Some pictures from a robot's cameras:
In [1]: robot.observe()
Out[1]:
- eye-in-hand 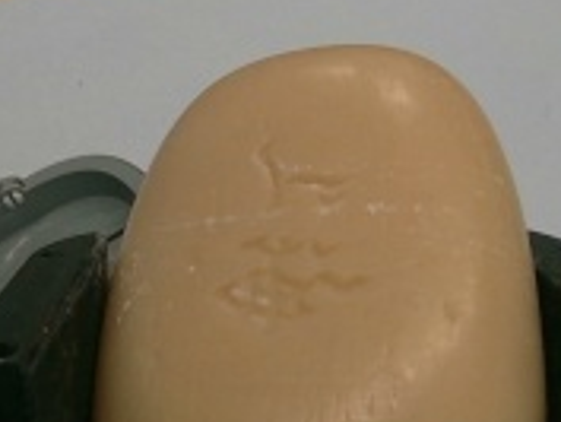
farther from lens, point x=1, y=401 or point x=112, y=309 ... point x=112, y=309
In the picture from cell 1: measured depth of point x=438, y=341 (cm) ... 7.6
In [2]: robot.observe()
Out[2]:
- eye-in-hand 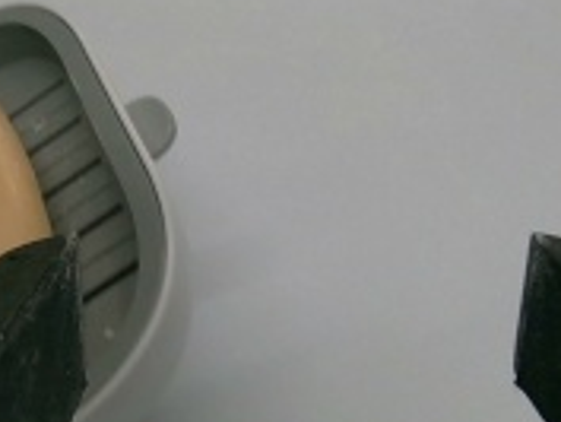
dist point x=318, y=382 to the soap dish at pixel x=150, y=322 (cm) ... 6.8
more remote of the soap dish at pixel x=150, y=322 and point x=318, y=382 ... point x=318, y=382
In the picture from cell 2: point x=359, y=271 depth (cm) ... 21.4
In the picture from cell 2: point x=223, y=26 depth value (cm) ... 29.3
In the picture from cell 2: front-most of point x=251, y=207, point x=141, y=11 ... point x=251, y=207
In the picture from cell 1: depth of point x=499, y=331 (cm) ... 7.9
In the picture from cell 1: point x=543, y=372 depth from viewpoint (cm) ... 8.8
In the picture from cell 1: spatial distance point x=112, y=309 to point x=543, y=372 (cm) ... 5.5
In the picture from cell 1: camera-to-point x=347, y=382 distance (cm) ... 7.3
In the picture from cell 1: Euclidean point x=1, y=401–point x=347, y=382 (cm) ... 3.6
